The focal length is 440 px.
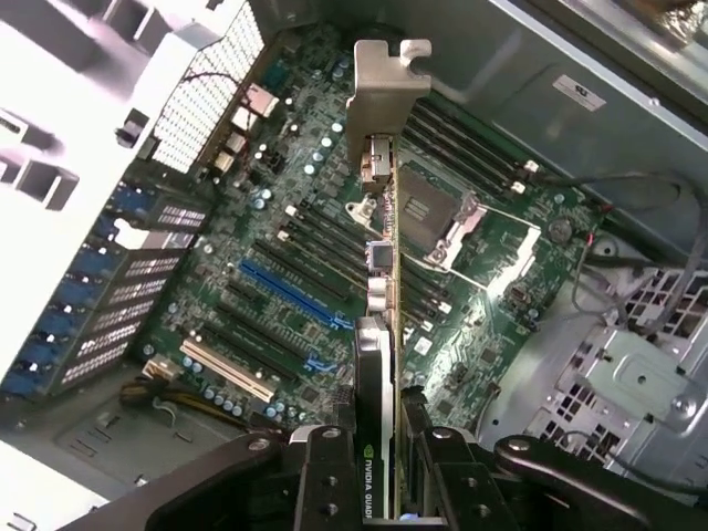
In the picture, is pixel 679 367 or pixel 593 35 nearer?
pixel 593 35

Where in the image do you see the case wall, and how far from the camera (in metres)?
(66, 100), 0.368 metres

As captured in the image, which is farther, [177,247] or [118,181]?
[177,247]

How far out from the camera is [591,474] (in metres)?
0.09

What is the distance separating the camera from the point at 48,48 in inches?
12.81

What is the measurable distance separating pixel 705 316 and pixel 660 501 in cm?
29.9

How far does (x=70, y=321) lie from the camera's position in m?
0.25

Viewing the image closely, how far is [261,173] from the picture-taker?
36.2cm

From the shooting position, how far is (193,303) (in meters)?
0.37

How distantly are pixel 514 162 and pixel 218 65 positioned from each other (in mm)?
242

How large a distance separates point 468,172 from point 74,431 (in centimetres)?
33.6

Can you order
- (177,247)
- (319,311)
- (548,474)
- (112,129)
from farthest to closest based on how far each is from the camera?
(319,311), (177,247), (112,129), (548,474)

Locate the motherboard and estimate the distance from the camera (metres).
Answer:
(311,166), 0.355 metres

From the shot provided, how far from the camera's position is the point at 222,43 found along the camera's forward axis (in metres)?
0.26

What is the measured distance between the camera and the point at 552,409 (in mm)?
394

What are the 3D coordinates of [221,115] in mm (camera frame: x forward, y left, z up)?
(322, 97, 116)

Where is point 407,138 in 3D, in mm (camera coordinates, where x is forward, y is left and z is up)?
(363, -46, 110)

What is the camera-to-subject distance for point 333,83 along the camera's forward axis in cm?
36.0

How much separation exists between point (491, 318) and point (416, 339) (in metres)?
0.07
